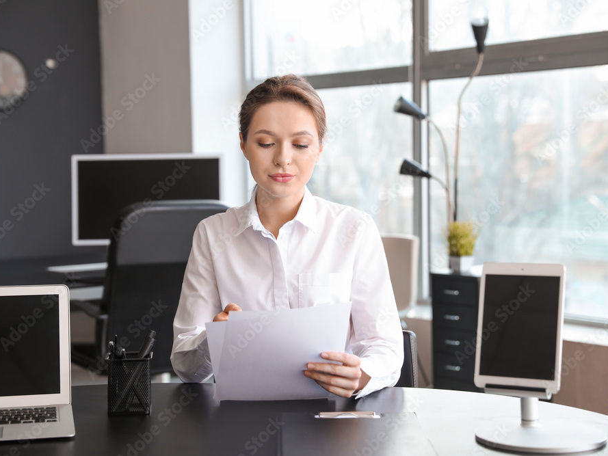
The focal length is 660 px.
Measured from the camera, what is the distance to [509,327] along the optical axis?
43.3 inches

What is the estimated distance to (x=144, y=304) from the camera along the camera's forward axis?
246 cm

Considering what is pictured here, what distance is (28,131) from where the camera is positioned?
4.33 m

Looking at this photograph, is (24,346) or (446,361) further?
(446,361)

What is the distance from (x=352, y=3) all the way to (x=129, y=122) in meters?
1.72

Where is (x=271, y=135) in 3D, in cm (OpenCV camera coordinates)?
(-7, -21, 150)

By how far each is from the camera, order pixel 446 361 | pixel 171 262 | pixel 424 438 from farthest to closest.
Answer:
pixel 446 361 > pixel 171 262 > pixel 424 438

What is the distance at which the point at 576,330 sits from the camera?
9.85 ft

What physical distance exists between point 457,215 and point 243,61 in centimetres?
188

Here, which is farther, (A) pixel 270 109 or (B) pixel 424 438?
(A) pixel 270 109

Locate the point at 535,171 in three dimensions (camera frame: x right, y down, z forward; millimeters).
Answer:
(1122, -271, 3223)

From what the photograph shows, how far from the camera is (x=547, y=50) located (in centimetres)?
311

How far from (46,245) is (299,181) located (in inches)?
135

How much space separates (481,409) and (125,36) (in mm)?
3976

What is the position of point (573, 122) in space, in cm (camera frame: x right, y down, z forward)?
(125, -49, 308)

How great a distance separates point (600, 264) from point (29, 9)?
373 centimetres

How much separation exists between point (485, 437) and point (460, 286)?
1.94 meters

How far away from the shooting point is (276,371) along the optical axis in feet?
4.16

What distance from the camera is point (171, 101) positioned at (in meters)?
4.30

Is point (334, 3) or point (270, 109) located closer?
point (270, 109)

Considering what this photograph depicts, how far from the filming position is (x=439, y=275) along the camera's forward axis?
3.02 metres

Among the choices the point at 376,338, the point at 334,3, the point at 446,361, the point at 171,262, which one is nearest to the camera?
the point at 376,338

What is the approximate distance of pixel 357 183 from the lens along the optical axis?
3971 mm
